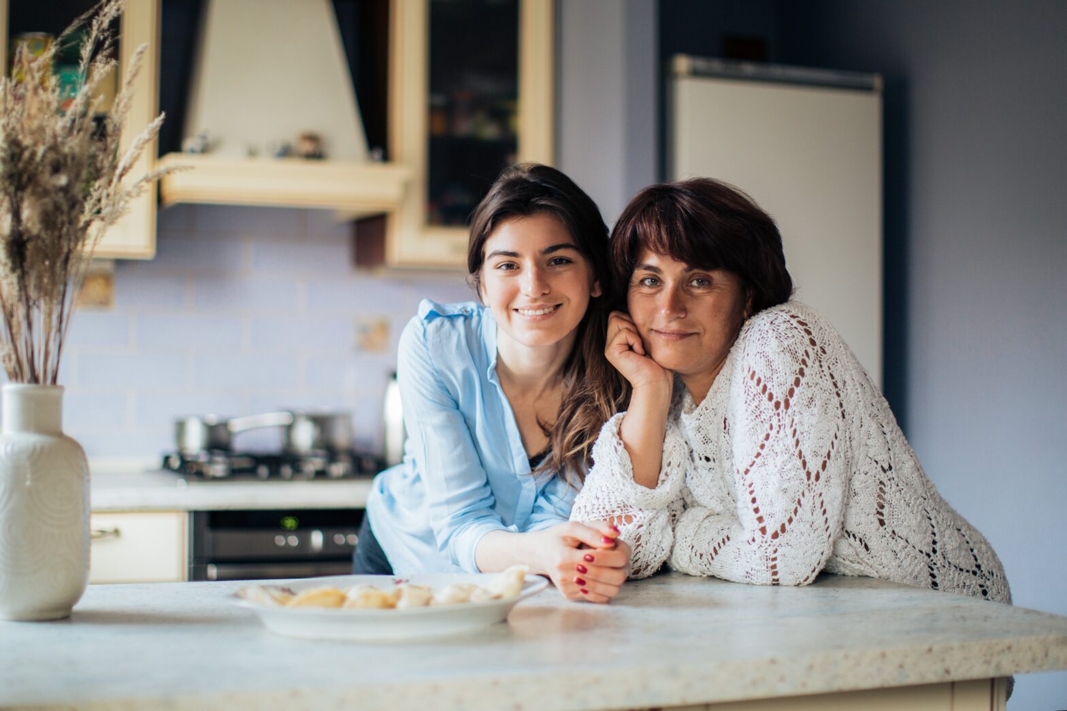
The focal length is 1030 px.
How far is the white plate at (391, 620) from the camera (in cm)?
99.4
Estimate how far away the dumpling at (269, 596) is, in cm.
104.4
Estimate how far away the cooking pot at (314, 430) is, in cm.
309.0
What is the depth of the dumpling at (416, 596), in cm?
101.8
